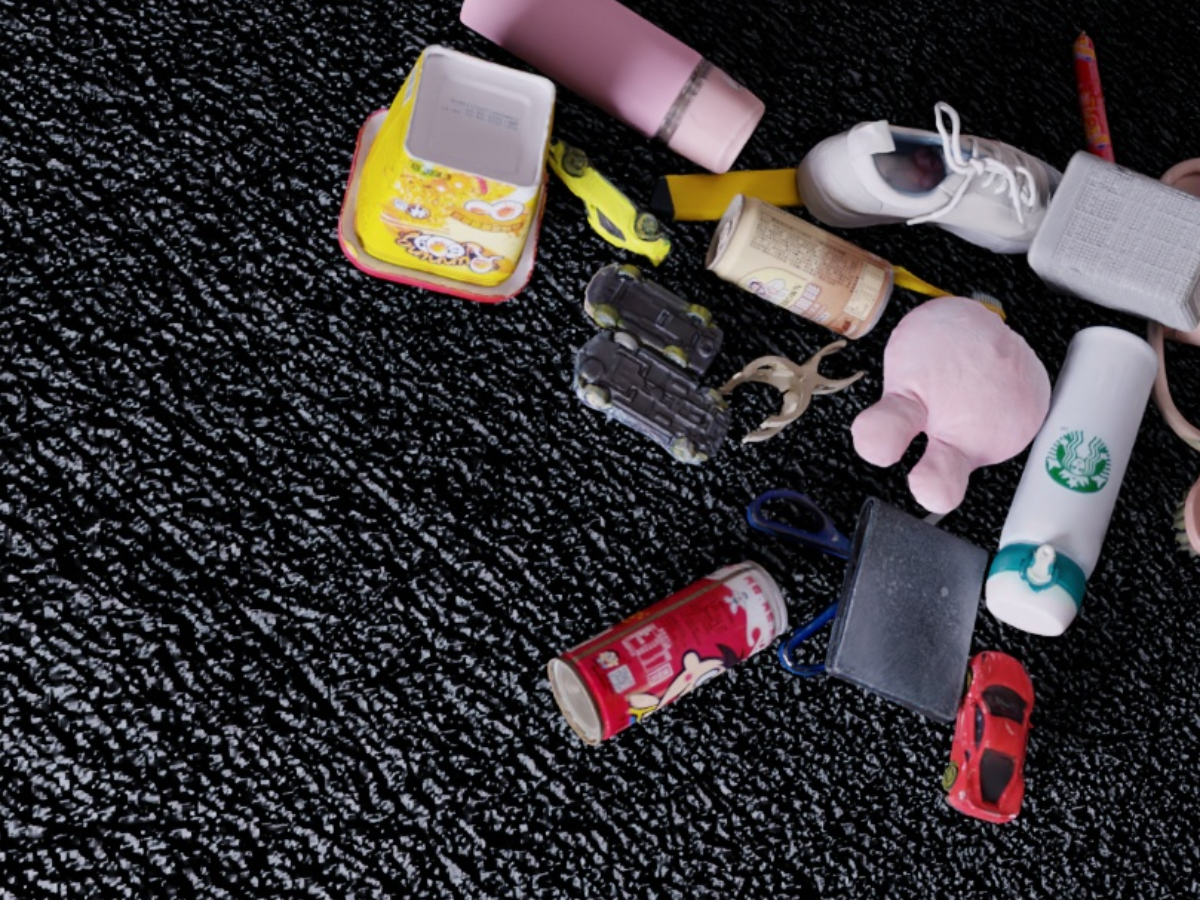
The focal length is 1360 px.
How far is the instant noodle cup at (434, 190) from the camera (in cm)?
79.0
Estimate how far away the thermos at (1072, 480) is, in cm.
92.6
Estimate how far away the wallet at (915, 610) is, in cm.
86.2
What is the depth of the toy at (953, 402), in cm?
91.8
